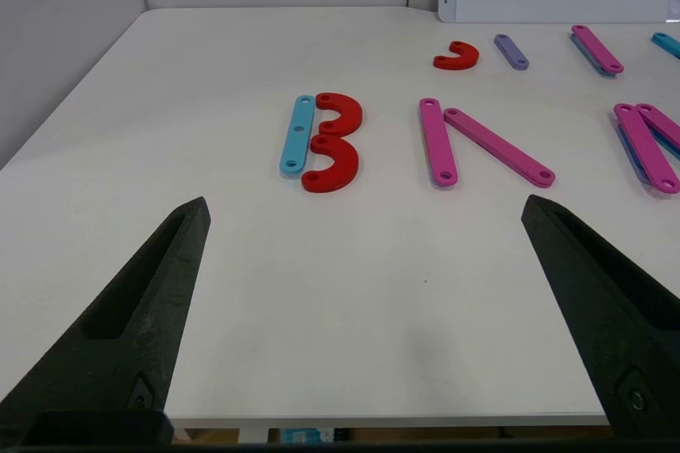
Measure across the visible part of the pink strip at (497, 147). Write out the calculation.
Real size ≈ 11.8 cm
Edges: (444, 112), (552, 184)
Size in the image = √((552 - 444)² + (184 - 112)²) = 130 px
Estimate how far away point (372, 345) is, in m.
0.235
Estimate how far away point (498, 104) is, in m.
0.405
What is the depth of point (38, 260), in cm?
28.2
